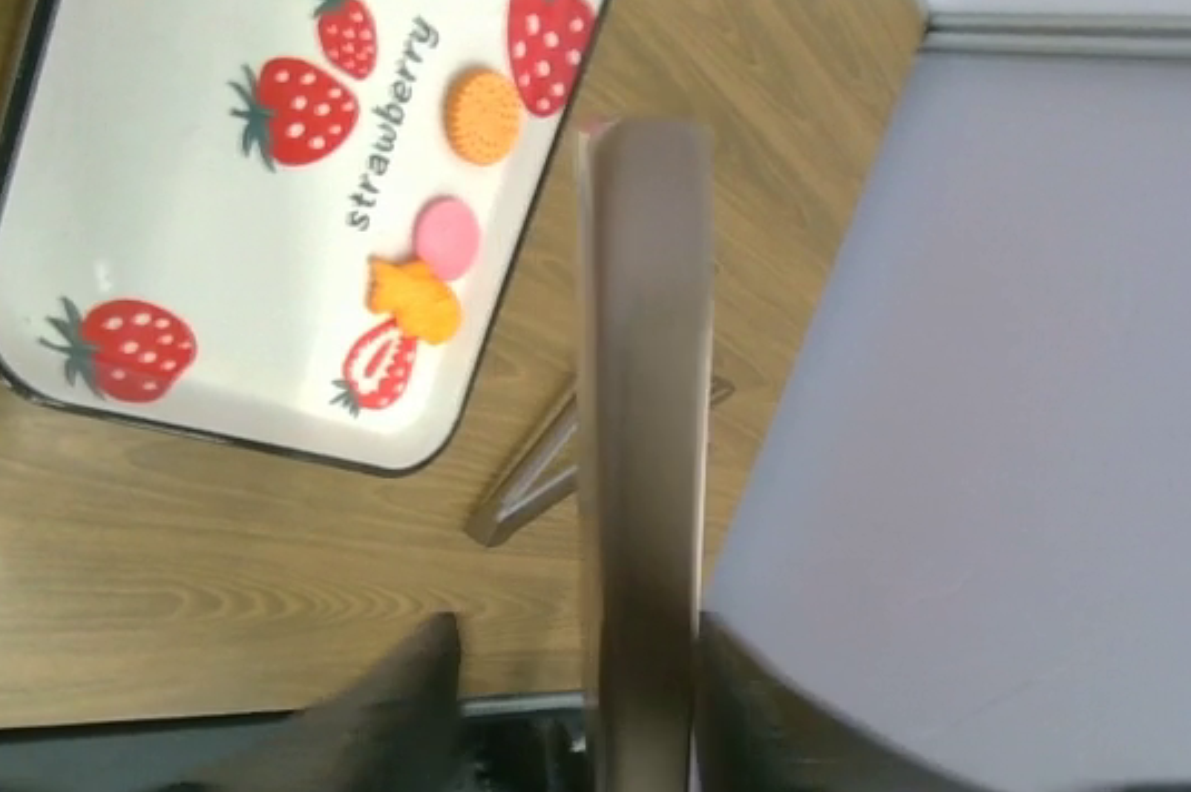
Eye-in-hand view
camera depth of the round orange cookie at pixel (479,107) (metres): 0.467
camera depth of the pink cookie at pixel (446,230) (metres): 0.484
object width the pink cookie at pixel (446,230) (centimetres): 4.1
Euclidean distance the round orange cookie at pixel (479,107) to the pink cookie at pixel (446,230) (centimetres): 6.6
